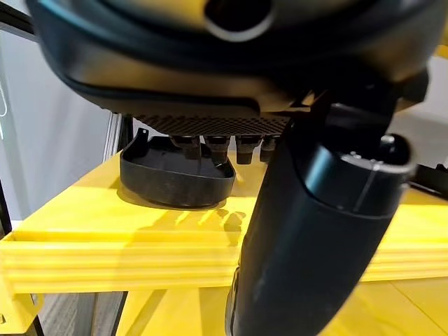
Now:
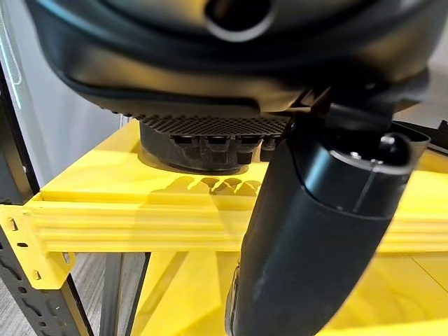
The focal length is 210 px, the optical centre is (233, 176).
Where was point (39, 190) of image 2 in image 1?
[11, 230]
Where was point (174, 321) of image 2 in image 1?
out of view
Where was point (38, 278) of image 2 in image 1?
[3, 322]
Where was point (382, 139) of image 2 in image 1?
on the gripper
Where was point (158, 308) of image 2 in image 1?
out of view
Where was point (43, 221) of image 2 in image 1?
[13, 262]
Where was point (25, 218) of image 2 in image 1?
out of view
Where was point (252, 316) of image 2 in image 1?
on the gripper
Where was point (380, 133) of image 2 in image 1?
on the gripper
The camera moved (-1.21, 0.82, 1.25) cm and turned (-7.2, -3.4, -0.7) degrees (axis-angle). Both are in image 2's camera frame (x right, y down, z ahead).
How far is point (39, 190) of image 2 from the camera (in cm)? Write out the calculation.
In image 1: (11, 230)
Lens distortion: small
Corrected for the turn = (11, 230) rotated by (7.2, 3.4, 0.7) degrees = (40, 198)
Disparity in y = 198 - 190 = 8 px, too small to triangulate
Depth by eye ≈ 18.3 cm
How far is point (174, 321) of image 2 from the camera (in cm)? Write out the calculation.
In image 1: out of view, so can't triangulate
Depth by eye ≈ 40.1 cm
